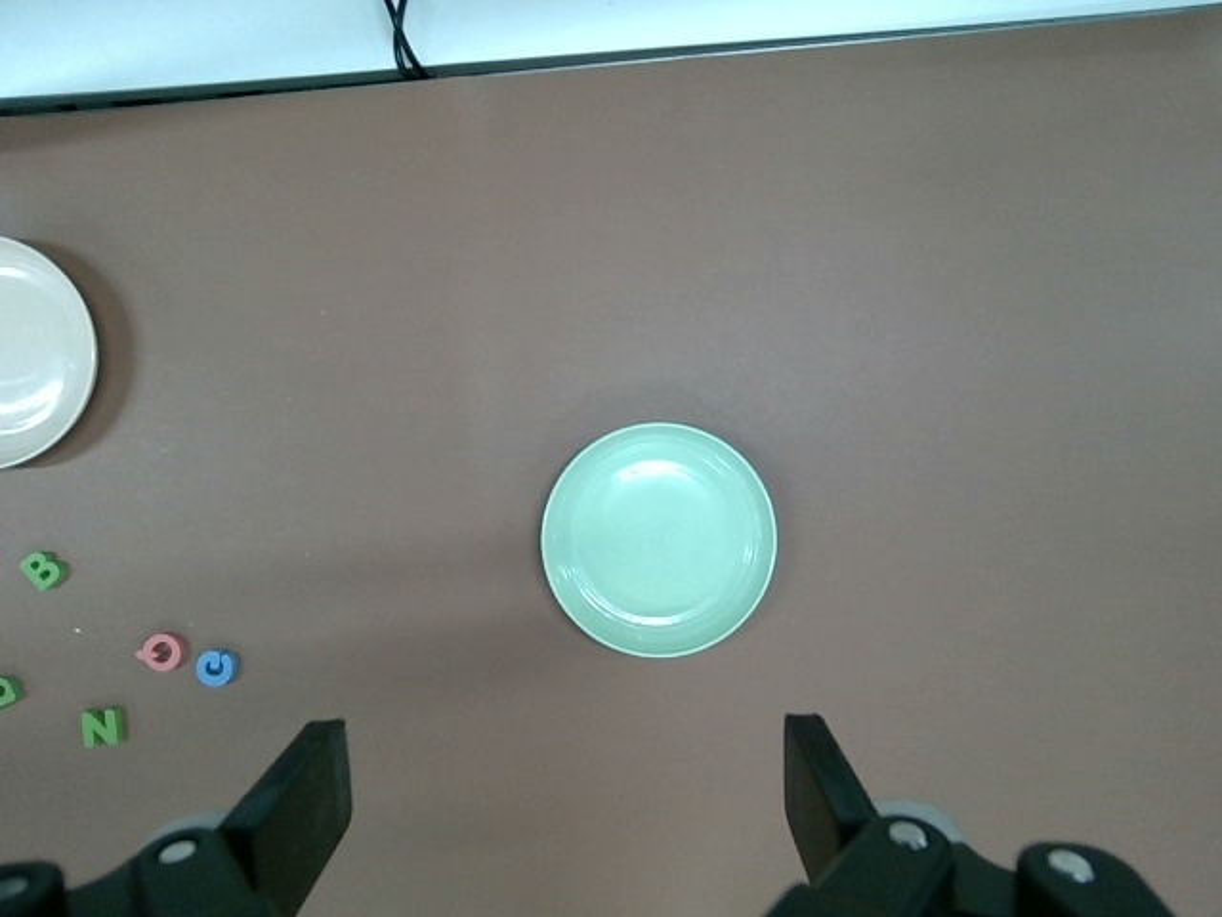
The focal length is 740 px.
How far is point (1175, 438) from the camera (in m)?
0.644
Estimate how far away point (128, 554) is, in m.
0.644
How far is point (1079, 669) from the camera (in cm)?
64.8
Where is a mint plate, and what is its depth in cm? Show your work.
Position in the image: (659, 541)
Opposite edges: (541, 540), (776, 540)
Apparent span = 776 - 541 = 235 px
Physical span: about 19.8 cm
Distance from the camera = focal length * physical span / apparent span = 740 * 19.8 / 235 = 62.3 cm
